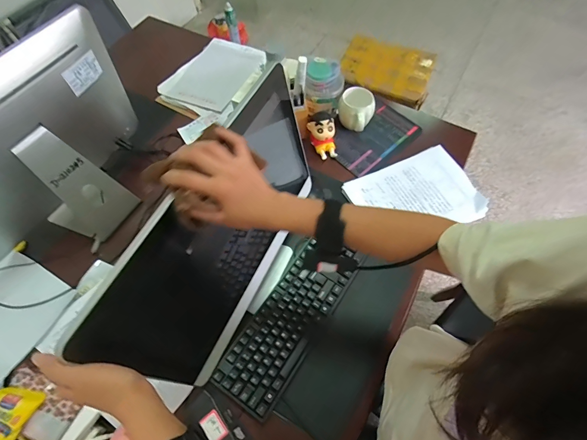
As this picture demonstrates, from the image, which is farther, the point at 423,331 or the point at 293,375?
the point at 293,375

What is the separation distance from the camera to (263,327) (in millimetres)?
618

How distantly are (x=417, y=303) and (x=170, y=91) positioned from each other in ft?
4.23

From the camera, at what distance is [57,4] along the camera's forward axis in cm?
148.1

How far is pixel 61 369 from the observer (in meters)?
0.30

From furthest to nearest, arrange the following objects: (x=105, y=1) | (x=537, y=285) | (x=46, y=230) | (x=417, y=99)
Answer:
(x=105, y=1) > (x=417, y=99) > (x=46, y=230) > (x=537, y=285)

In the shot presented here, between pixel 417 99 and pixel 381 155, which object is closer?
pixel 381 155

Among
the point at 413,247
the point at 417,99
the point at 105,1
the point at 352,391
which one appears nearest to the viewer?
the point at 413,247

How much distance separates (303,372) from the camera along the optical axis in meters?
0.59

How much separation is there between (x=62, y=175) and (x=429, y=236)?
2.210ft

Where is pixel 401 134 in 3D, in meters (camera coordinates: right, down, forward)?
(0.301, -0.237, 0.877)

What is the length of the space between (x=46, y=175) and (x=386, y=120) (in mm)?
809

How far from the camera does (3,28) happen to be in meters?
1.33

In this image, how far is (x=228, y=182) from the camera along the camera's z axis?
1.212 feet

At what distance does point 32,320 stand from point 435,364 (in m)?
0.75

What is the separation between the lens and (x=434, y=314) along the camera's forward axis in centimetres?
133.4

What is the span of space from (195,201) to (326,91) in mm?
680

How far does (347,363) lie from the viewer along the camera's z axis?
0.60m

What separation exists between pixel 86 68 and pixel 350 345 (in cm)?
73.4

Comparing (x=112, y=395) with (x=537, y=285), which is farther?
(x=112, y=395)

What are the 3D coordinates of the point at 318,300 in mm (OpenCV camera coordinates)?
(53, 166, 646)

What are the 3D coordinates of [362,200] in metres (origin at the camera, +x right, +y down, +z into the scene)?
(0.171, -0.047, 0.769)

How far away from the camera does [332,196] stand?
30.97 inches
